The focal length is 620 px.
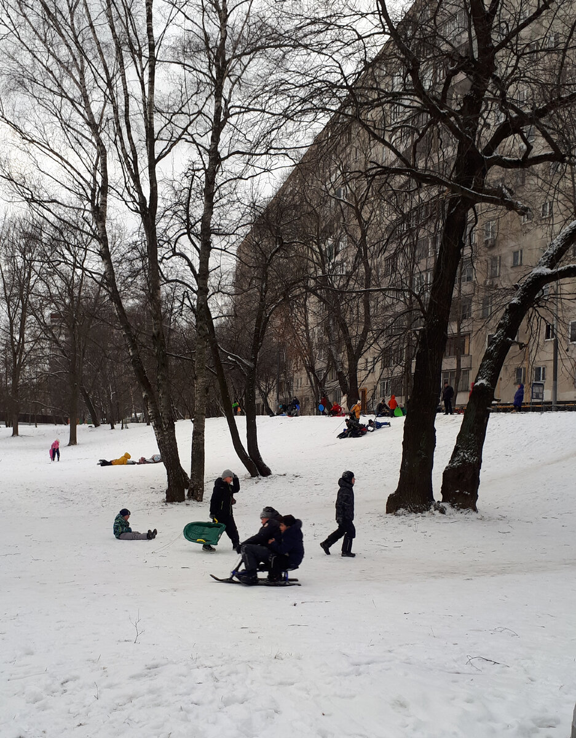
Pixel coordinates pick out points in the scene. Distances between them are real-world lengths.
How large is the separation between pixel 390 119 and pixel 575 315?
1036 inches

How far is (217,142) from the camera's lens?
1809 cm

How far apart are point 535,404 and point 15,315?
3970 cm

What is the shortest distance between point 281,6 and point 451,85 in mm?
4528

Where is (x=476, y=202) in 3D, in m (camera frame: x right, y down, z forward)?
(3.81, -3.38, 12.61)

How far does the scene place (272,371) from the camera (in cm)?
6069

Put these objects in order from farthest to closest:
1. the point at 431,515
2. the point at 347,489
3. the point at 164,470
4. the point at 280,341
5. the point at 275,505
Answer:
the point at 280,341 > the point at 164,470 > the point at 275,505 > the point at 431,515 > the point at 347,489

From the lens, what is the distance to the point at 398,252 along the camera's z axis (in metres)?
12.7

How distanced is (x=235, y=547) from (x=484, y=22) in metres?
10.6

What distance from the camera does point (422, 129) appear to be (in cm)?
1298

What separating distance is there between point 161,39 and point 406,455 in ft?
42.8

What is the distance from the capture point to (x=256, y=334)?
891 inches

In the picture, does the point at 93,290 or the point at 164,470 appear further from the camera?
the point at 93,290

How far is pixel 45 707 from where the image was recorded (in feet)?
14.2

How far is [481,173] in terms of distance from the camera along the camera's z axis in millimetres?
13281

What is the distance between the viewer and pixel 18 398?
169ft

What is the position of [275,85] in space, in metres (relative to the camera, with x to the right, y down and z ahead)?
(-0.21, -4.66, 10.22)

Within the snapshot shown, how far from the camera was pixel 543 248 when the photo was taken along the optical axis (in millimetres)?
38188

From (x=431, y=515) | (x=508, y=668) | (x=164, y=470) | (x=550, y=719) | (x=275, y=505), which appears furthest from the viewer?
(x=164, y=470)

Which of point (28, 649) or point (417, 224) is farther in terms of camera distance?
point (417, 224)

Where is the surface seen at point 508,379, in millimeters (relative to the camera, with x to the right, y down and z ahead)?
(14839, 725, 41969)

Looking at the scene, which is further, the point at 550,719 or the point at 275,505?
the point at 275,505

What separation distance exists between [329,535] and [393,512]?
3701mm
